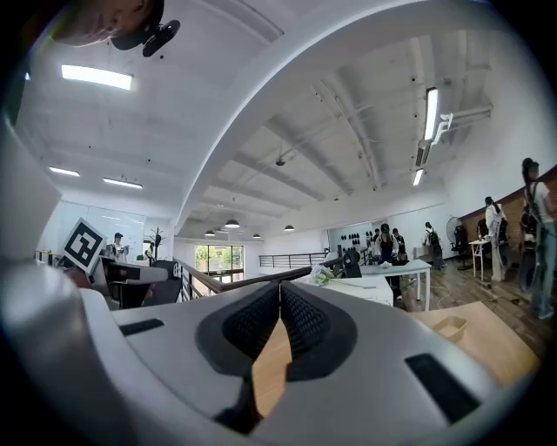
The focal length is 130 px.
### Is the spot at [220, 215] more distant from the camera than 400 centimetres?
Yes.

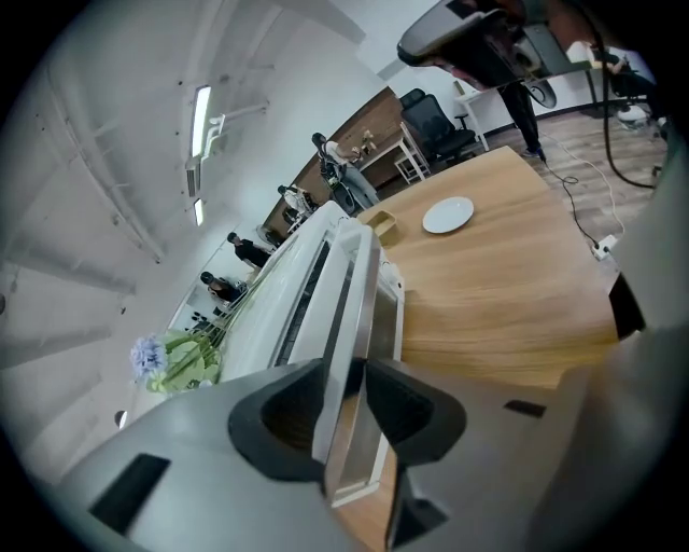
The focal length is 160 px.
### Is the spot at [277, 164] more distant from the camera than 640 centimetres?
No.

